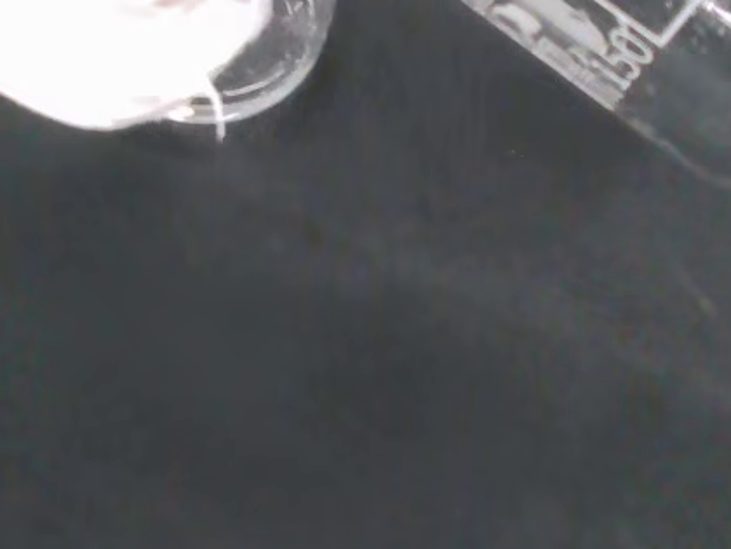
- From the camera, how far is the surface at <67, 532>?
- approx. 24 cm
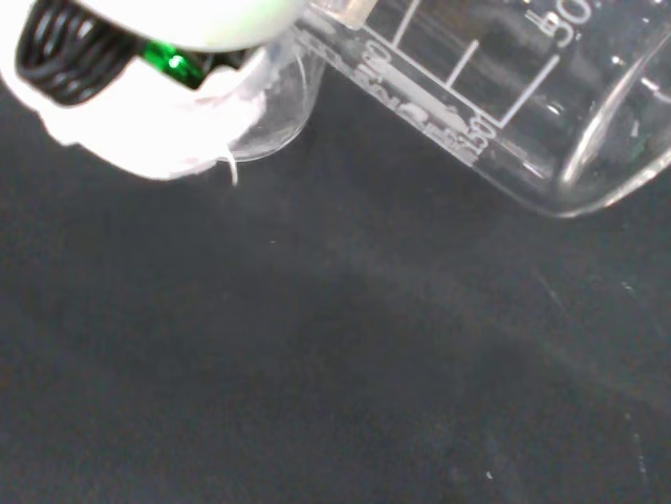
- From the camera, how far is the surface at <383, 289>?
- approx. 24 cm
